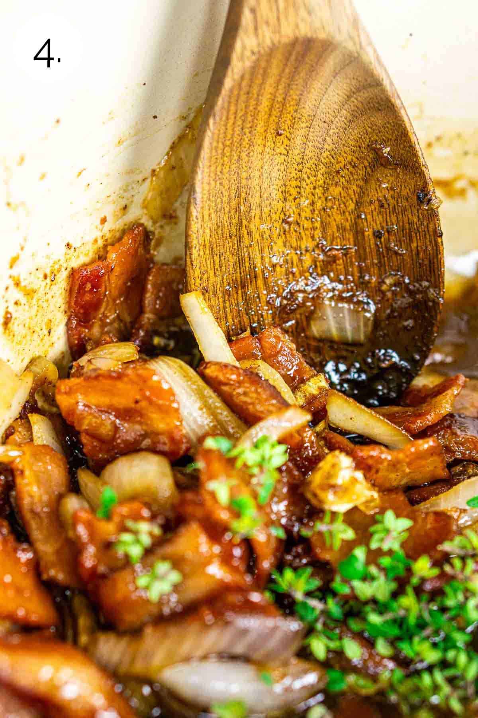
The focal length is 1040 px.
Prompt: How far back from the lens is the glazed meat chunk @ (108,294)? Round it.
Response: 0.29 meters

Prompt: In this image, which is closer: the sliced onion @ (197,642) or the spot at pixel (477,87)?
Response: the sliced onion @ (197,642)

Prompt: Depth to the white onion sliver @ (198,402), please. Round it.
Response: 0.24 meters

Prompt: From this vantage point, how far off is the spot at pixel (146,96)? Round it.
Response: 0.26 meters

